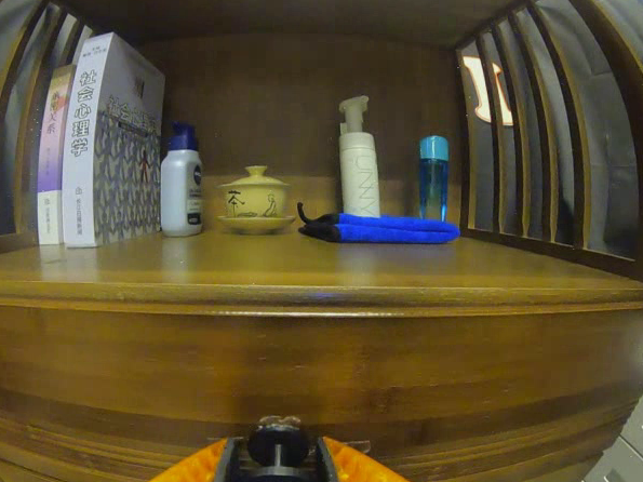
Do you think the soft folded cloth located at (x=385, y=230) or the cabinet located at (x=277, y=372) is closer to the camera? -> The cabinet, it seems.
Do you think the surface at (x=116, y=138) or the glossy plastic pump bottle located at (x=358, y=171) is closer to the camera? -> The surface at (x=116, y=138), it seems.
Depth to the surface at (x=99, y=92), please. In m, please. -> It's about 0.247 meters away.
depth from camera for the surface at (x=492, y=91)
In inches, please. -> The camera is 15.5 inches from the surface at (x=492, y=91).
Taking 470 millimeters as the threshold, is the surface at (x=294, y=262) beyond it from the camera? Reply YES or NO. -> NO.
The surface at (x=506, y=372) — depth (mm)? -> 139 millimeters or so.
